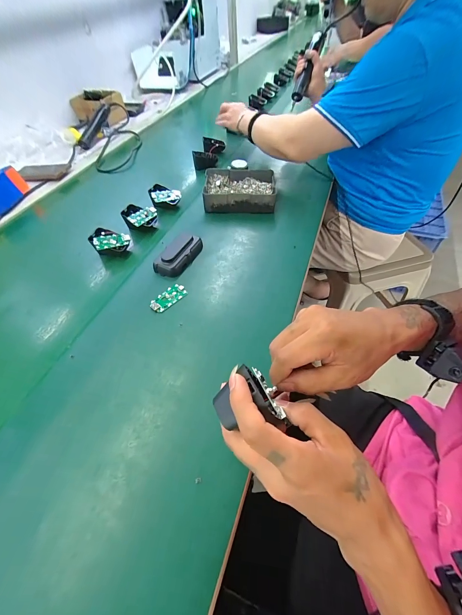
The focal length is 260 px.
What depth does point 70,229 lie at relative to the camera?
0.77 metres

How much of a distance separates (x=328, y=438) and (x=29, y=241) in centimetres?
82.8

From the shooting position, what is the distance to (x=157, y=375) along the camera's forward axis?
35.4cm

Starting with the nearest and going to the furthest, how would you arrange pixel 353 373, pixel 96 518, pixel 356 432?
pixel 353 373 → pixel 96 518 → pixel 356 432

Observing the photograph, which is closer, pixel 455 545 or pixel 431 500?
pixel 455 545

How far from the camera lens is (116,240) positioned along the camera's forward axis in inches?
20.19

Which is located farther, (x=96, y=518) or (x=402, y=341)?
(x=96, y=518)

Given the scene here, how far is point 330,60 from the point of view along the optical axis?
1.27 metres

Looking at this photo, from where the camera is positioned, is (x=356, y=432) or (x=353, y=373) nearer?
(x=353, y=373)

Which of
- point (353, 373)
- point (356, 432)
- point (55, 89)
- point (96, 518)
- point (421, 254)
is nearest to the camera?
point (353, 373)

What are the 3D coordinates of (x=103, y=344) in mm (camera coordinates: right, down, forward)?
(-188, 54, 384)

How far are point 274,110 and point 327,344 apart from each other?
134.6cm

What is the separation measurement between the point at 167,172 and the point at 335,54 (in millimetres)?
1001

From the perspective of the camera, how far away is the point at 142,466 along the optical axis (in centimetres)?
29.1

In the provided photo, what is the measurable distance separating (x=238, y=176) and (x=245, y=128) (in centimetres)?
20.8

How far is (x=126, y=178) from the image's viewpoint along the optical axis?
83.5 centimetres

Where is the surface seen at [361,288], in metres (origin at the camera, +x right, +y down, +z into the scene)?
(0.412, -0.060, 0.824)

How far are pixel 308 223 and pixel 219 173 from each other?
0.25 m

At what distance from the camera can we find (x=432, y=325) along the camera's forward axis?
27.2cm

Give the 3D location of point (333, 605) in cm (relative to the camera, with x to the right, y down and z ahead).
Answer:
(13.7, 39.9, 34.9)

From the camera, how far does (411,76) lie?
505 millimetres

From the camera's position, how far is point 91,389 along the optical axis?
0.34 m

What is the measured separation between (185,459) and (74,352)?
22.5 centimetres
